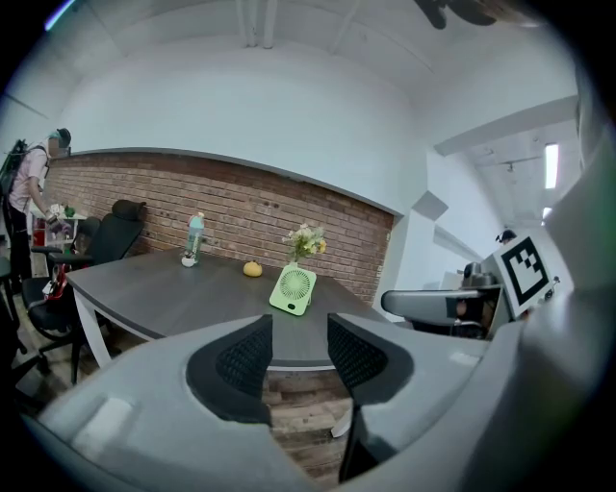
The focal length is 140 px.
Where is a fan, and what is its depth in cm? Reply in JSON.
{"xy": [292, 292], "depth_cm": 50.8}
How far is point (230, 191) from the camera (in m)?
0.944
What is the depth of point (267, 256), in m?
1.044
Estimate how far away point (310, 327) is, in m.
0.417
